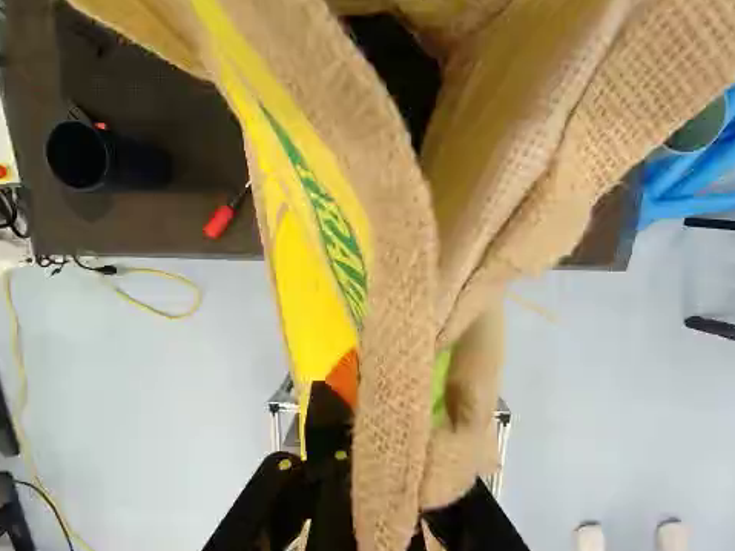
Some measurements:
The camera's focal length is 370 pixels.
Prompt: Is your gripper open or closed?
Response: My gripper looks closed on the burlap fabric.

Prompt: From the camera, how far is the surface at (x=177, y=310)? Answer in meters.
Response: 1.42 metres.

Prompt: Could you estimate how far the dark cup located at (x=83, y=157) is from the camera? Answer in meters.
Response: 0.53 metres.

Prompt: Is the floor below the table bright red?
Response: No, the floor is a pale grey-blue.

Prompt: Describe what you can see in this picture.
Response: A burlap bag with yellow, green and orange printing hangs in front of my black gripper, with a dark table holding a dark cup and a red-handled tool behind it, and a pale floor with a yellow cable.

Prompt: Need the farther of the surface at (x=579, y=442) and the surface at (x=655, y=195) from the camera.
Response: The surface at (x=579, y=442).

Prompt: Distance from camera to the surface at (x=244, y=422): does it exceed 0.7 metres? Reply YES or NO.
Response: YES.

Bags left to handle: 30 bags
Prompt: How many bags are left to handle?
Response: There are 30 bags left to handle.

